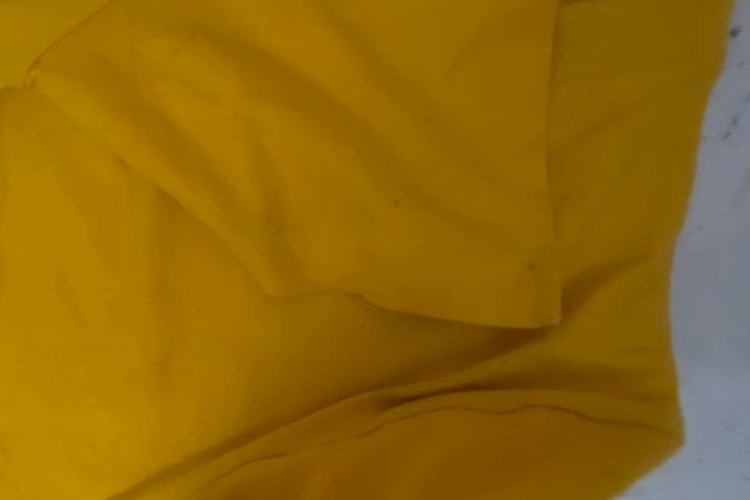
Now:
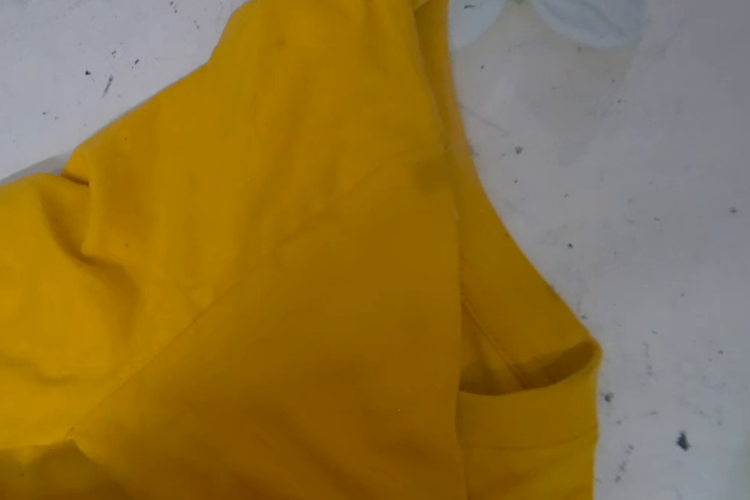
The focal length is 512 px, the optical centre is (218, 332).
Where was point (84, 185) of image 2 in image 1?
out of view
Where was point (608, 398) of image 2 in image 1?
[735, 33]
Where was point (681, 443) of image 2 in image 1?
out of view
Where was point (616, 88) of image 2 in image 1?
out of view
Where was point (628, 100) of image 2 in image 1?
out of view
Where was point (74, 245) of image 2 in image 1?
out of view
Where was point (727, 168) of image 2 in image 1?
out of view
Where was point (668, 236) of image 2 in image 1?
out of view
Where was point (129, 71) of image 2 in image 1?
out of view
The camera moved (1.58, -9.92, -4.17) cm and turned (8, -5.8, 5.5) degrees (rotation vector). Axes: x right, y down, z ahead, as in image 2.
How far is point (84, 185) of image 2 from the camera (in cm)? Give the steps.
In image 1: out of view, so can't triangulate
Depth ≈ 25.3 cm
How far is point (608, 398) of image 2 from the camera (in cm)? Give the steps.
In image 1: (735, 33)
Lens distortion: small, but non-square pixels can throw off triangulation
Depth ≈ 18.8 cm
